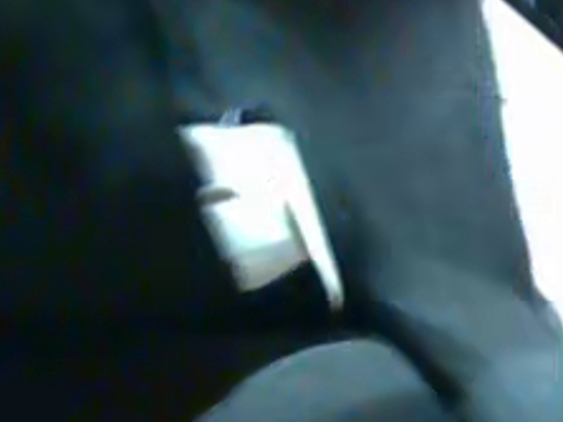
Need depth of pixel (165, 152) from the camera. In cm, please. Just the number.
17.7
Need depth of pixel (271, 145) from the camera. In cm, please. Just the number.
17.9
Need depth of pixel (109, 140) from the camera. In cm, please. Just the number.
17.4
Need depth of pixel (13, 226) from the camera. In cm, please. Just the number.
18.1
